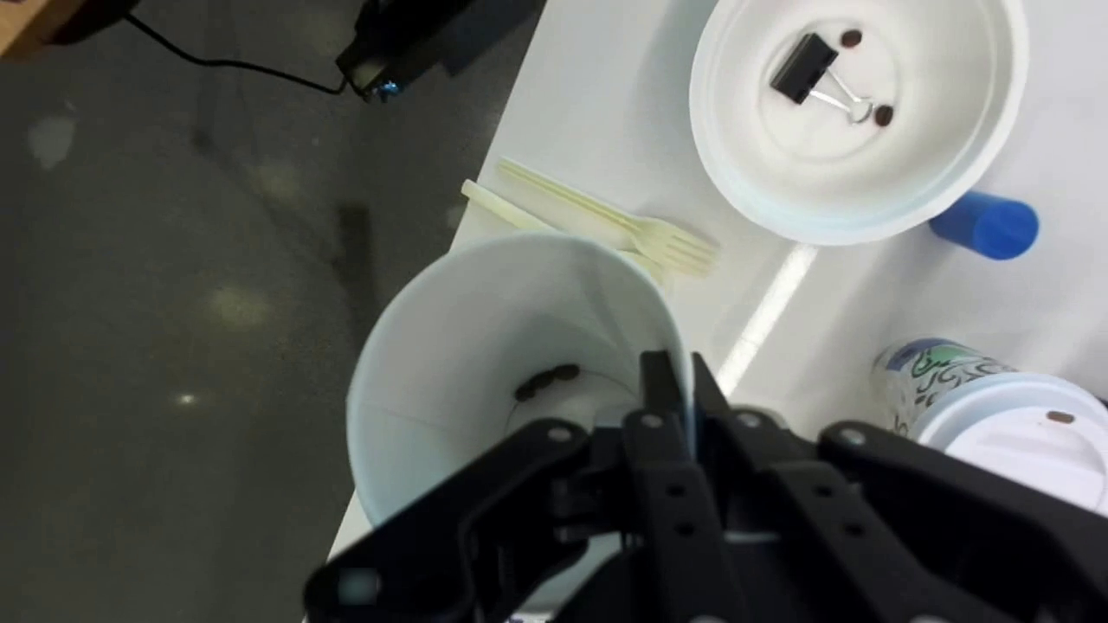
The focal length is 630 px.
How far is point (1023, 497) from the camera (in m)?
0.103
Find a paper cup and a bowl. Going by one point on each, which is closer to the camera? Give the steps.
Paper cup: at (482, 330), depth ≈ 20.8 cm
Bowl: at (836, 180), depth ≈ 36.3 cm
Compare the depths: 20.8 < 36.3
Closer: paper cup
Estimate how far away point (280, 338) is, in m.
1.431
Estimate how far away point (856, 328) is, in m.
0.400
